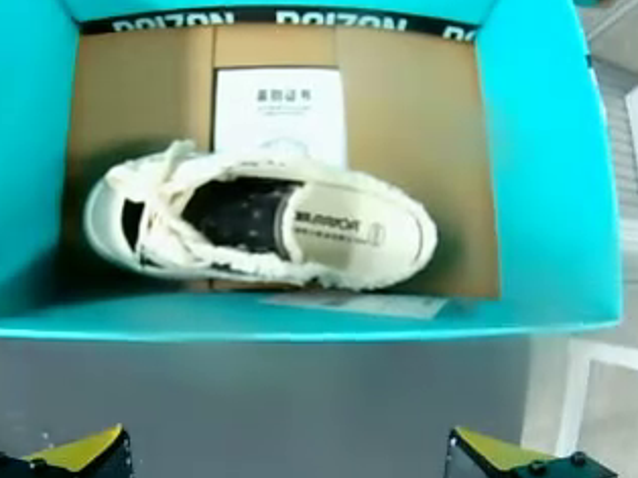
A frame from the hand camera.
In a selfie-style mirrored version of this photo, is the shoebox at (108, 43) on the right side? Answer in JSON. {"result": "yes"}
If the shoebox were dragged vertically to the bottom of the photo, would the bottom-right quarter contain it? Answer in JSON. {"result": "no"}
